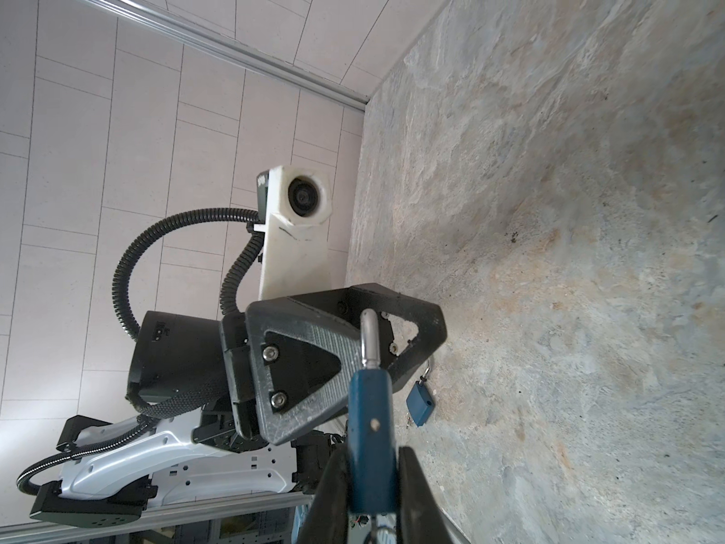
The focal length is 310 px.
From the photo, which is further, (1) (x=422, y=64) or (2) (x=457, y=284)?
(1) (x=422, y=64)

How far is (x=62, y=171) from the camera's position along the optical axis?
2.137ft

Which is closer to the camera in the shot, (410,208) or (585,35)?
(585,35)

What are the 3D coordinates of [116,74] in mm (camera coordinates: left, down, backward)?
(523, -392, -683)

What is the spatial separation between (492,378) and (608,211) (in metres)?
0.18

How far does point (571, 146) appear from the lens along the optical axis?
293 millimetres

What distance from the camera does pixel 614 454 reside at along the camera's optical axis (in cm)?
22.0

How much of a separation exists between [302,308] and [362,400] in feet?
0.20

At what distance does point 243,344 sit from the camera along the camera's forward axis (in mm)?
168

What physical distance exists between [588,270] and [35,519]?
1.07 meters

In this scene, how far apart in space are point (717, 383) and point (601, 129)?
0.653ft

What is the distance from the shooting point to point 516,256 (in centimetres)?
32.8

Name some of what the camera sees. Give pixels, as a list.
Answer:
- key (371,531)

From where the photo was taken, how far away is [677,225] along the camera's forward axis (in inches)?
8.35

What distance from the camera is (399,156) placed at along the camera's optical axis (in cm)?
61.3

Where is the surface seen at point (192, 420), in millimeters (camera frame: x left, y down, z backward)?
(157, 128, -276)

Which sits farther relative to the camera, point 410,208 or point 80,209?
point 80,209

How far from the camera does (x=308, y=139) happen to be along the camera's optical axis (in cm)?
83.7
